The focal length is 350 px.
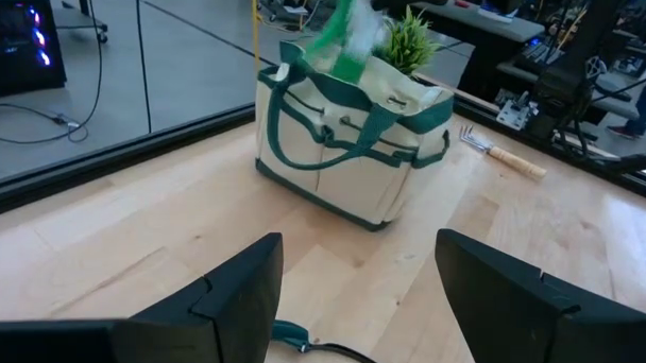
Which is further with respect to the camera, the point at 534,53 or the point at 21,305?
the point at 534,53

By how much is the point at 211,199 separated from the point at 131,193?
0.075m

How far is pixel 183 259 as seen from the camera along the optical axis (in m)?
0.285

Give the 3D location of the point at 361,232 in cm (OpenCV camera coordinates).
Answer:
(4.1, 5.4, 36.2)

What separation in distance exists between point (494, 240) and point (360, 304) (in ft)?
0.687

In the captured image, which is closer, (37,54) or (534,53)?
(534,53)

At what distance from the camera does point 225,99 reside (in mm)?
2453

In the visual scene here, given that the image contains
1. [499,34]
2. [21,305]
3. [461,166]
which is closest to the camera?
[21,305]

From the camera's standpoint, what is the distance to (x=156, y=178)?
0.357 m

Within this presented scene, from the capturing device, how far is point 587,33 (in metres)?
0.566

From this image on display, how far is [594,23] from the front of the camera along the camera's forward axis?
1.813 ft

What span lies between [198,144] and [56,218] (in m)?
0.170

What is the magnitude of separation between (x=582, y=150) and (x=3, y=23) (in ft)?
8.288

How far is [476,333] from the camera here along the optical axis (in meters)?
0.084

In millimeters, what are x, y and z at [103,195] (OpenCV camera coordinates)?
(-206, 13, 322)

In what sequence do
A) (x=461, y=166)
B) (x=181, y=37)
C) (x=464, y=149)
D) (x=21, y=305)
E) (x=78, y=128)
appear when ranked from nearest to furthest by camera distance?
(x=21, y=305) < (x=461, y=166) < (x=464, y=149) < (x=78, y=128) < (x=181, y=37)

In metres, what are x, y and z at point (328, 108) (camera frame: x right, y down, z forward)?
(0.005, -0.063, 0.299)

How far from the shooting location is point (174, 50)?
2.959 metres

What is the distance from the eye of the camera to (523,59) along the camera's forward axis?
3.056 ft

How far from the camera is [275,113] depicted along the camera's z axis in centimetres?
33.0

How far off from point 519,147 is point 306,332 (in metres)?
0.597

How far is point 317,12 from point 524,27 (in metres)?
4.147
